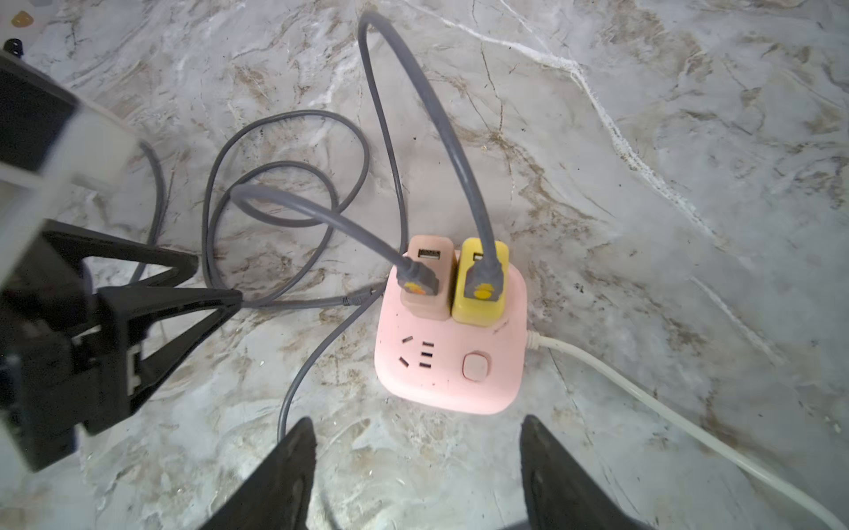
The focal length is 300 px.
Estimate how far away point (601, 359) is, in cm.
20.7
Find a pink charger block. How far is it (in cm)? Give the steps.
Position in the image: (449, 365)
Opposite edges: (376, 339), (526, 339)
Size in the image = 526 - 376 = 150 px
True size: about 9.8 cm
Depth = focal length * true size / size in the image = 300 * 9.8 / 150 = 19.6 cm
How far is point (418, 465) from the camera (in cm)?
20.4
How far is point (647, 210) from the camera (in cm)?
23.1
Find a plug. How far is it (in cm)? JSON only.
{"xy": [431, 249], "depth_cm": 16.7}
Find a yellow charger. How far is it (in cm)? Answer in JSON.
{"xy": [479, 312], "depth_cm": 15.6}
